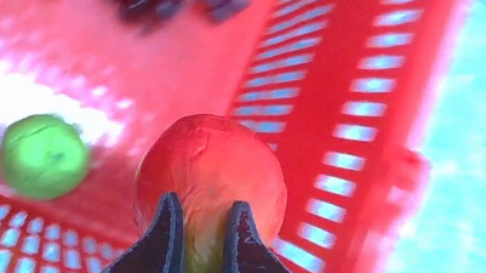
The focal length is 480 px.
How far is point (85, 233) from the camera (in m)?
0.404
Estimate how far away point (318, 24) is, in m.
0.376
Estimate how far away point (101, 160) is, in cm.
41.8
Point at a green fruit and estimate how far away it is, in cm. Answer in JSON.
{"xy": [43, 153], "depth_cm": 33.8}
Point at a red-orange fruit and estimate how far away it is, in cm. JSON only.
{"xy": [210, 176], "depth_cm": 14.3}
